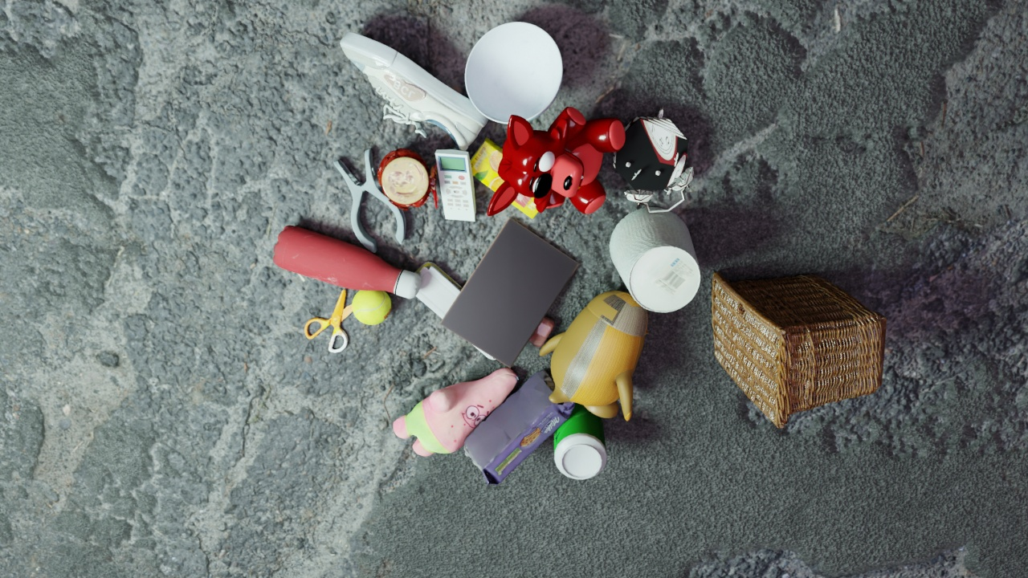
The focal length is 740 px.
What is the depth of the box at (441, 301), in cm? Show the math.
Edge pixels: (418, 291), (496, 360)
True span across the line of sight ≈ 17.7 cm
Apparent span = √((496 − 418)² + (360 − 291)²) = 104 px
Depth = focal length × true span ÷ apparent span = 740 × 17.7 ÷ 104 = 125.9 cm
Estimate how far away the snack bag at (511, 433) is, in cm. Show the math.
Edge pixels: (471, 461), (553, 383)
True span across the line of sight ≈ 19.4 cm
Apparent span = √((553 − 471)² + (461 − 383)²) = 113 px
Depth = focal length × true span ÷ apparent span = 740 × 19.4 ÷ 113 = 127.0 cm
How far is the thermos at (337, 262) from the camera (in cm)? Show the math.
Edge pixels: (275, 243), (418, 289)
True span across the line of sight ≈ 24.5 cm
Apparent span = √((418 − 275)² + (289 − 243)²) = 150 px
Depth = focal length × true span ÷ apparent span = 740 × 24.5 ÷ 150 = 120.9 cm
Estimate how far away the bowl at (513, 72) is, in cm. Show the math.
Edge pixels: (506, 22), (506, 124)
True span across the line of sight ≈ 14.8 cm
Apparent span = 124 − 22 = 102 px
Depth = focal length × true span ÷ apparent span = 740 × 14.8 ÷ 102 = 107.4 cm
